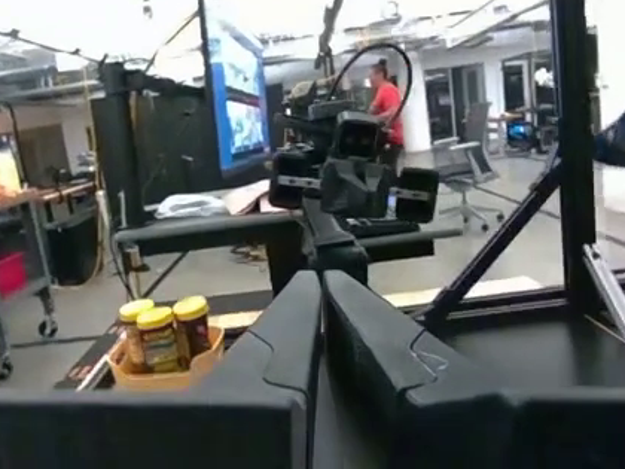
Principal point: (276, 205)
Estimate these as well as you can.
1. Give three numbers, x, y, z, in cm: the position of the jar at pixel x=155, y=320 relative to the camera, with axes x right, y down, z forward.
[-16.4, 15.6, 65.2]
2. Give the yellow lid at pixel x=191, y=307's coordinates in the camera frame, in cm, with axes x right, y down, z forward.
[-12.0, 14.2, 67.5]
